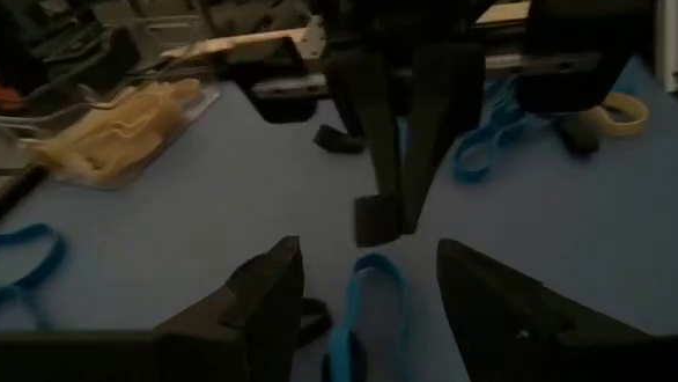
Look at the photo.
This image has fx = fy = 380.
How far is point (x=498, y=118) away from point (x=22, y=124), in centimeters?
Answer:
about 50.3 centimeters
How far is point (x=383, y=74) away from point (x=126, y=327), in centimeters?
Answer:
about 27.9 centimeters
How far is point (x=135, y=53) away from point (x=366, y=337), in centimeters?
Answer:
about 63.7 centimeters
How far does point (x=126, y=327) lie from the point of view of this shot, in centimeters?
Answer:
about 29.5 centimeters
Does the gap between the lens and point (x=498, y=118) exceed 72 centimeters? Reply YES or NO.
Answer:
NO
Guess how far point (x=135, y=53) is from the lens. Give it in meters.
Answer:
about 0.647 meters
